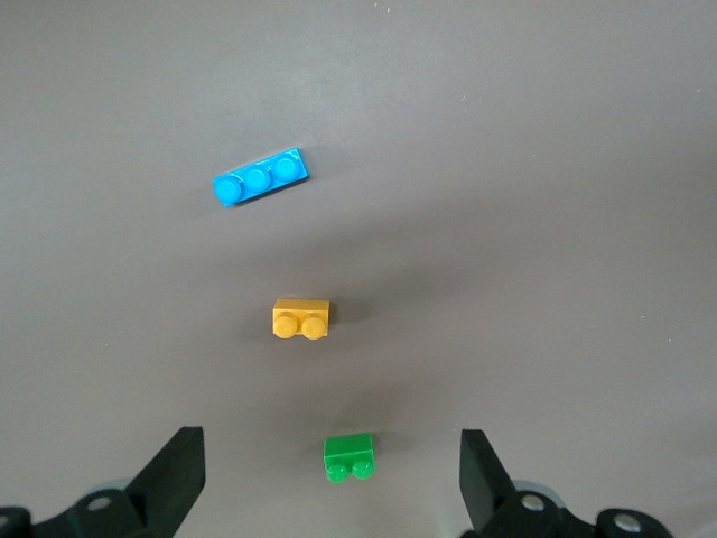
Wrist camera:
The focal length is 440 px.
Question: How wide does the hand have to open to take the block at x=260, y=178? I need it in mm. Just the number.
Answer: 33

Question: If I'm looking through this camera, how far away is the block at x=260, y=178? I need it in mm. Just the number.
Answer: 437

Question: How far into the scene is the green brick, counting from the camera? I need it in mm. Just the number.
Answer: 542

